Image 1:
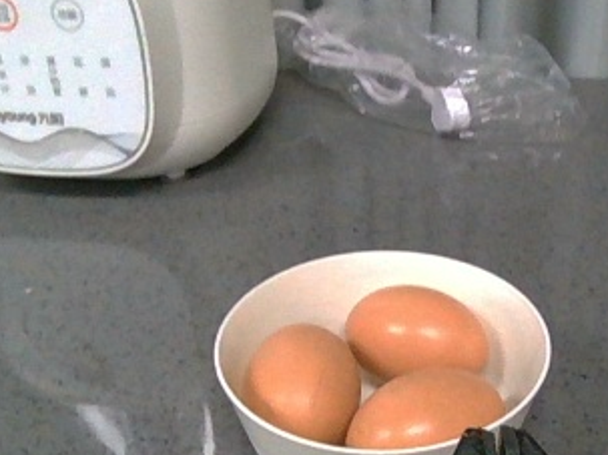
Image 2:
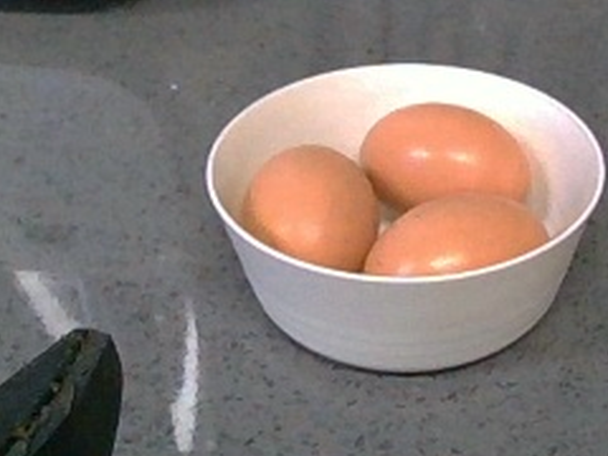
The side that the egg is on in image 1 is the right.
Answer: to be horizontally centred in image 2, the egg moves left.
